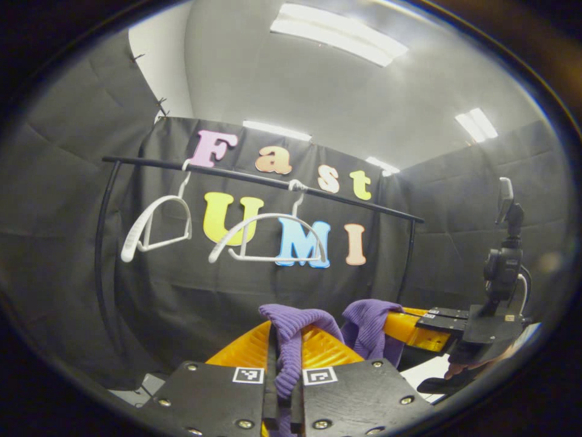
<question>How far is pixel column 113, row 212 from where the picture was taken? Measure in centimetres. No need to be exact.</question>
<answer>It's roughly 74 centimetres from the lens.</answer>
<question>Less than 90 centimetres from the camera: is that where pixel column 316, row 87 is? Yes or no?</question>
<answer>No</answer>
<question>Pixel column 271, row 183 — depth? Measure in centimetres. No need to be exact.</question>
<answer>About 43 centimetres from the camera.</answer>
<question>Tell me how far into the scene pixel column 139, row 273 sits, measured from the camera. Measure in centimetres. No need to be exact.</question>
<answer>I'd estimate 69 centimetres.</answer>
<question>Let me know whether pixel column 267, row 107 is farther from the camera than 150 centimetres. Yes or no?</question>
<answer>Yes</answer>
